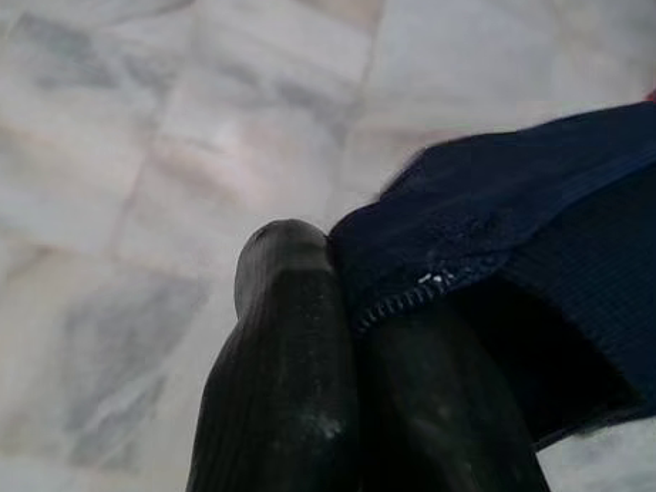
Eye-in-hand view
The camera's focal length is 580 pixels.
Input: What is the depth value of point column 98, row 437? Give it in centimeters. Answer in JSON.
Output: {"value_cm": 65.7}
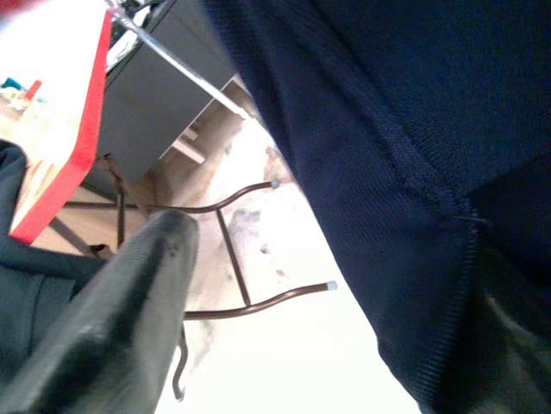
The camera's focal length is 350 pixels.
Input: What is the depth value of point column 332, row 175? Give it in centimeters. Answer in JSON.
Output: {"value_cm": 8.2}
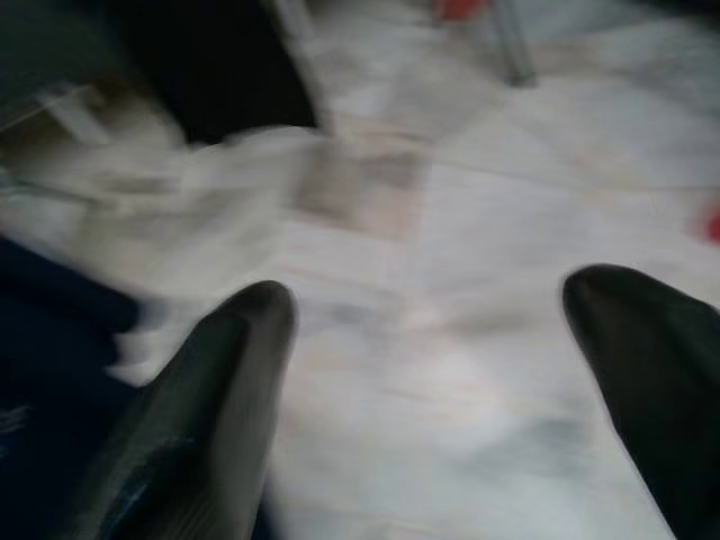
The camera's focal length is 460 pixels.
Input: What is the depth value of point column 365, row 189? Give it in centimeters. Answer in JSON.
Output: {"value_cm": 100.0}
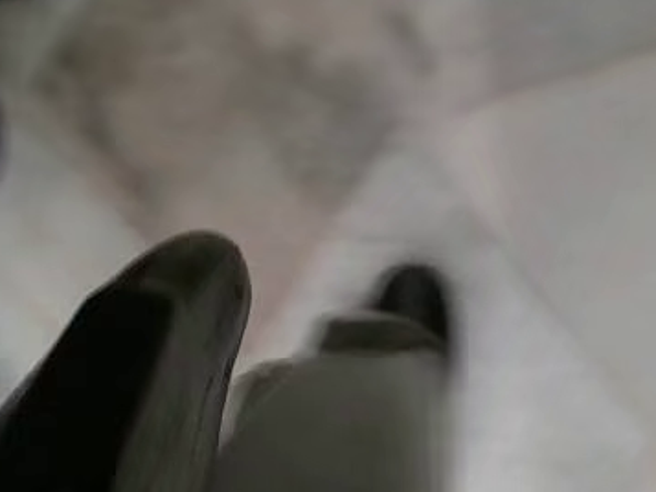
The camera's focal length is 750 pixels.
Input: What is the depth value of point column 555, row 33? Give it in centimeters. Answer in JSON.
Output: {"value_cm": 57.9}
